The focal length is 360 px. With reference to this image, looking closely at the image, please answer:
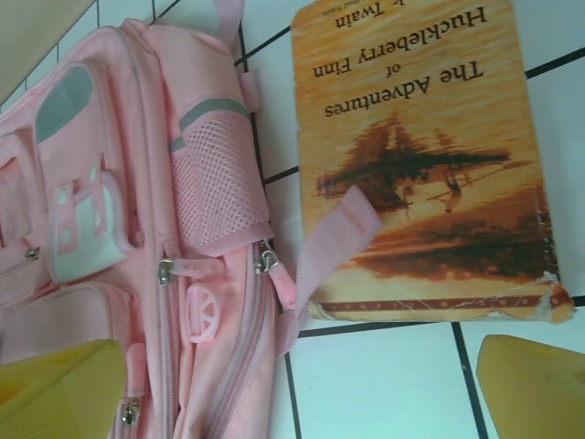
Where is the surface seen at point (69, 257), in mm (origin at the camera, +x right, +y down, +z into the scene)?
(-173, 27, 279)

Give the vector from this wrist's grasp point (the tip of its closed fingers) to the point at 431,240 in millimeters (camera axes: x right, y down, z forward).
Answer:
(58, -27, 63)

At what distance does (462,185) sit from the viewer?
0.153 meters

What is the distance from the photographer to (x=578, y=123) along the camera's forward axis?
14.9cm

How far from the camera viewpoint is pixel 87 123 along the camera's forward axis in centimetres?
26.3

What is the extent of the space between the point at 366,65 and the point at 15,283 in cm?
35.3

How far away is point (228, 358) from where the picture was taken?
0.201 metres

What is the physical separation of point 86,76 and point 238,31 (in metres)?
0.117

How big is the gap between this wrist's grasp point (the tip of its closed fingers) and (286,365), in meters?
0.135

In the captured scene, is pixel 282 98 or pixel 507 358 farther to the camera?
pixel 282 98

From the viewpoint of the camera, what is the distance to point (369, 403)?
7.34 inches

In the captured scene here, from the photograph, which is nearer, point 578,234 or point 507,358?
point 507,358

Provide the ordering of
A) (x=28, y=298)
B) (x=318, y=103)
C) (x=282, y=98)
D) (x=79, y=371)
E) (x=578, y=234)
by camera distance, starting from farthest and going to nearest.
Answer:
(x=28, y=298), (x=282, y=98), (x=318, y=103), (x=578, y=234), (x=79, y=371)

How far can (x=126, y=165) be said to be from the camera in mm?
253

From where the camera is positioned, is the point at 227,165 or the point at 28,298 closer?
the point at 227,165

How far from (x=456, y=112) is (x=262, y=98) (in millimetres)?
137

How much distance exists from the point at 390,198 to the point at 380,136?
3.1 centimetres

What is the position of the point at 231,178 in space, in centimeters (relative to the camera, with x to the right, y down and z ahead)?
(-3.4, -2.5, 20.5)

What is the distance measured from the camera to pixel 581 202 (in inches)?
5.74

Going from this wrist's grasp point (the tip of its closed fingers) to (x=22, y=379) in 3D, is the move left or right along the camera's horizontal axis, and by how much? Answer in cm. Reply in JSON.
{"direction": "left", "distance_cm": 5.6}

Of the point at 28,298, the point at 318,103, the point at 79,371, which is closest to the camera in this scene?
the point at 79,371

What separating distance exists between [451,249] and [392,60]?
0.095 m

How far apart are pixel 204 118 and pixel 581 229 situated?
0.195 meters

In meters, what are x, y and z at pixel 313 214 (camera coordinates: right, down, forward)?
(0.011, -0.005, 0.183)

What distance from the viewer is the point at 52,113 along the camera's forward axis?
0.292 metres

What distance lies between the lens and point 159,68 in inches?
9.78

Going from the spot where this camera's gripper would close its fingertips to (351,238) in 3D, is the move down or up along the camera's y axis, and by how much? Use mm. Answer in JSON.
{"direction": "up", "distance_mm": 27}
